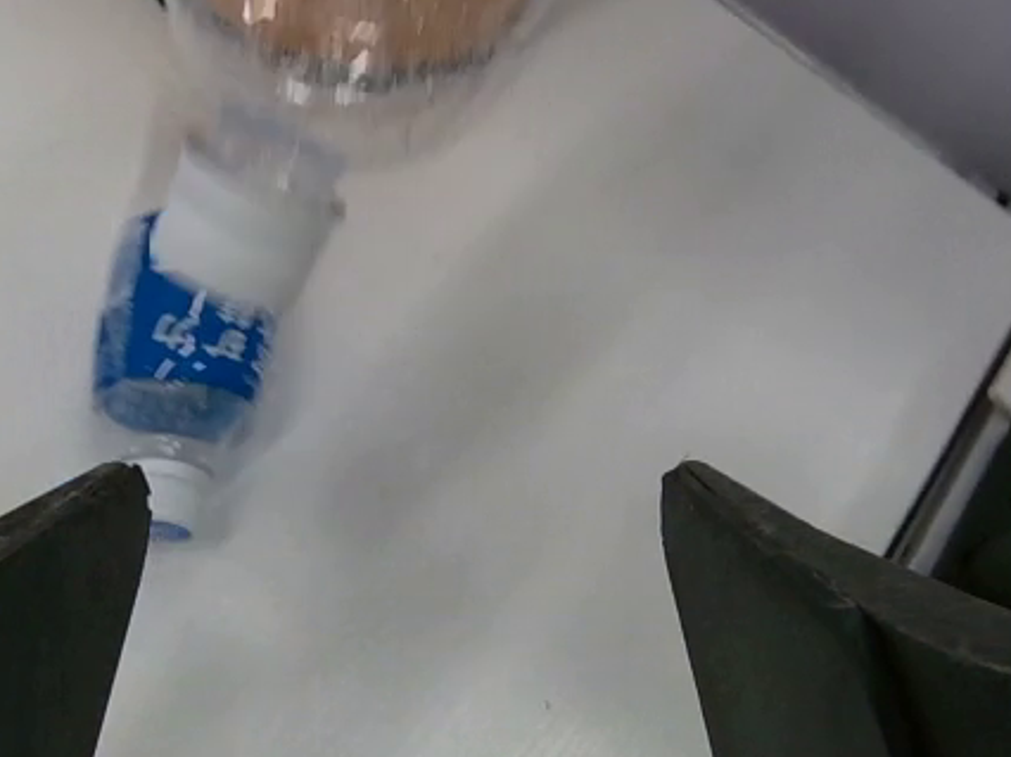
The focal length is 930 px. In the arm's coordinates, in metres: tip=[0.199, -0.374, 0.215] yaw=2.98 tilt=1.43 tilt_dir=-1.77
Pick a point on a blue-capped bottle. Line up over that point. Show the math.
Blue-capped bottle: at (210, 266)
Going straight down, the gripper lands at: (300, 725)
Offset right in the picture ~ -0.047 m
Offset up in the picture ~ 0.140 m
Picture right, in the arm's axes = (cos(yaw), sin(yaw)) = (cos(2.98), sin(2.98)) = (-0.987, 0.161)
Picture up, in the arm's axes = (-sin(yaw), cos(yaw)) = (-0.161, -0.987)
Move = offset right * picture right + offset up * picture up = -0.047 * (-0.987, 0.161) + 0.140 * (-0.161, -0.987) = (0.024, -0.146) m
Target = tip + move = (0.199, -0.374) + (0.024, -0.146) = (0.223, -0.520) m
Length of the move = sqrt(0.024**2 + (-0.146)**2) = 0.148 m
Already lined up (within 0.02 m)? 0.148 >= 0.02, so no
